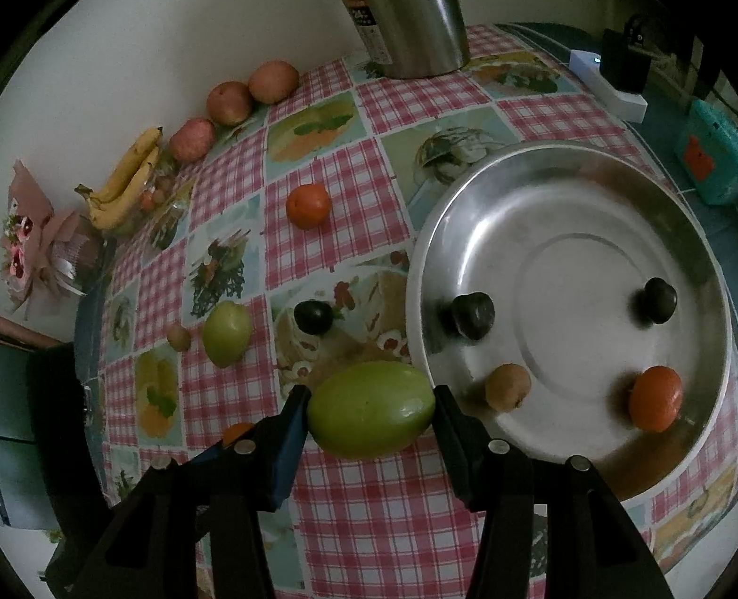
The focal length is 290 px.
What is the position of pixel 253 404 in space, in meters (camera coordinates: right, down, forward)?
(-0.089, 0.080, 0.200)

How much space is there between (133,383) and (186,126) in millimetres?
383

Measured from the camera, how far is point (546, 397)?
0.138 metres

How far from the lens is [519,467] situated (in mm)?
61

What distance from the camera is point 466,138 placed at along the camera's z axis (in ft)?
0.688

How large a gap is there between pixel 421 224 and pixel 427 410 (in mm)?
138

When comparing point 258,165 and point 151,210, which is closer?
point 258,165

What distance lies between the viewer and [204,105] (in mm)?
344

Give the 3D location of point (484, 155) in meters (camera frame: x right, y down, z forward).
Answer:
(0.093, -0.118, 0.199)

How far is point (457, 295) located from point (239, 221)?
0.226m

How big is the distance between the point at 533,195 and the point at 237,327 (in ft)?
0.766

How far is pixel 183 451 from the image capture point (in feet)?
0.691

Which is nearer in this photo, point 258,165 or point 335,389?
point 335,389

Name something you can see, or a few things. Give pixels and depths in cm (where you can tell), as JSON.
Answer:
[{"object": "orange", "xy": [656, 396]}, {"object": "teal box", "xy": [713, 158]}, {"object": "kiwi", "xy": [508, 386], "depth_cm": 12.8}, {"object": "green mango", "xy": [369, 409], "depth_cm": 9.4}, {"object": "white power strip", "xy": [605, 84]}, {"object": "steel tray", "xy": [581, 182], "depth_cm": 15.5}]

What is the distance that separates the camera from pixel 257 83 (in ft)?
0.990

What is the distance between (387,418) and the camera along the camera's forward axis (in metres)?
0.093

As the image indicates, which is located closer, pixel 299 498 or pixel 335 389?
pixel 335 389

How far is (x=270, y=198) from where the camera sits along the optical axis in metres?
0.263
